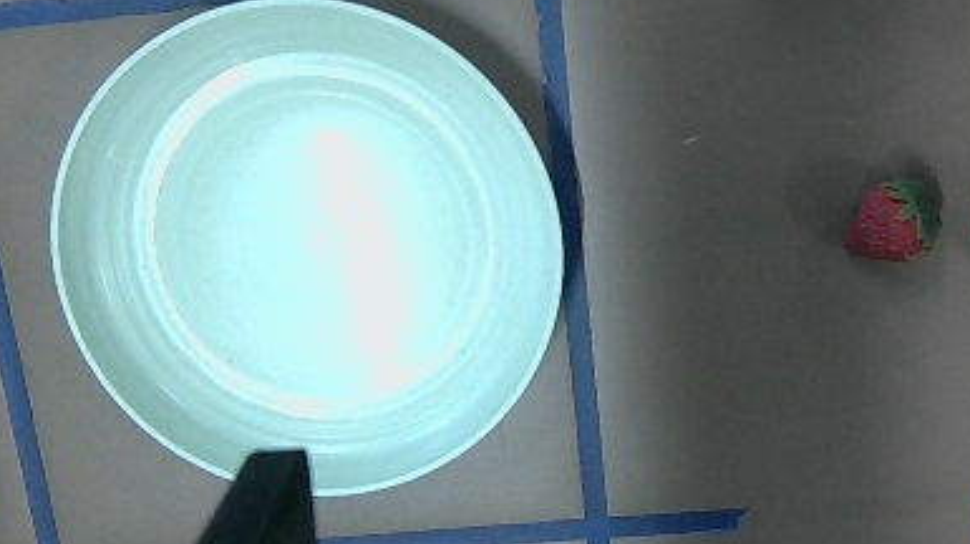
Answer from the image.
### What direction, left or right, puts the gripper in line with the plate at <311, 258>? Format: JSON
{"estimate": "left"}

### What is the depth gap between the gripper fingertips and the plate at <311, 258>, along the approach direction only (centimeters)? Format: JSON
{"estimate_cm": 30.0}

